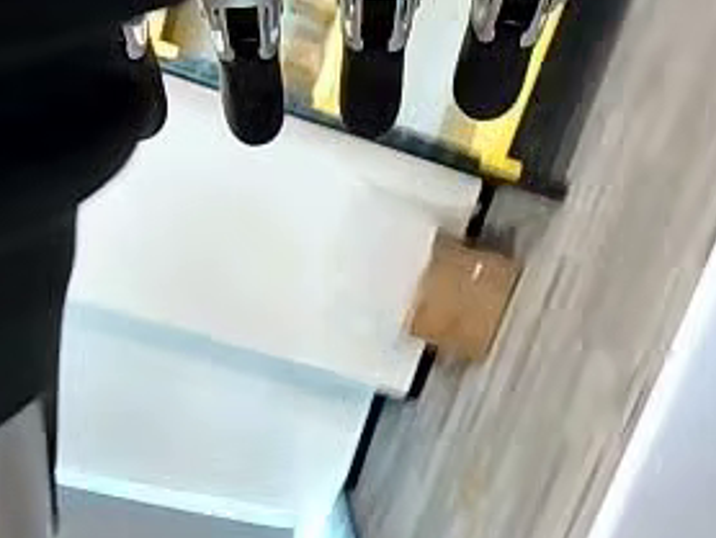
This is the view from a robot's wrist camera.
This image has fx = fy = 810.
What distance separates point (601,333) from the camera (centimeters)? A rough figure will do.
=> Looks like 128 cm.
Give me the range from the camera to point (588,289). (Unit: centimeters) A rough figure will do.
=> 135 cm.
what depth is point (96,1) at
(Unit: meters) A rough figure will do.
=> Approximately 0.06 m.
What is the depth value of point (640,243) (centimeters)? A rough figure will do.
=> That's 122 cm.
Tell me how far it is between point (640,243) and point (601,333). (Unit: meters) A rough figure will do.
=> Looks like 0.16 m.
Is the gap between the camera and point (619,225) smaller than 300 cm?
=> yes
